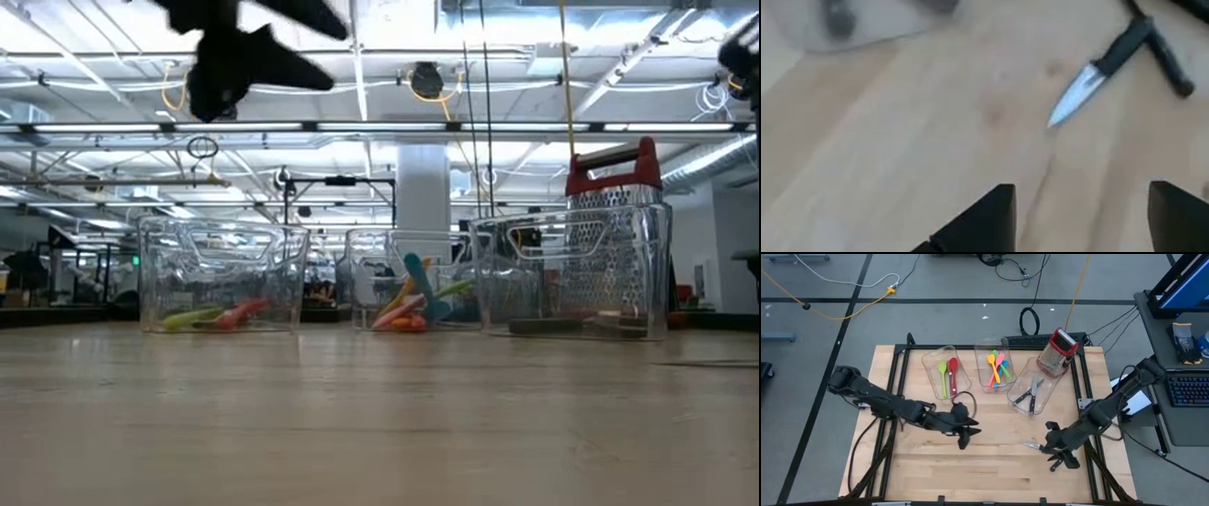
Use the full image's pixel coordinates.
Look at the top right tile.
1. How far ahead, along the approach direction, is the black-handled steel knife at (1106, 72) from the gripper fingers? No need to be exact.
About 31 cm, forward only.
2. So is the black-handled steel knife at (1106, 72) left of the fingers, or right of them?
Right.
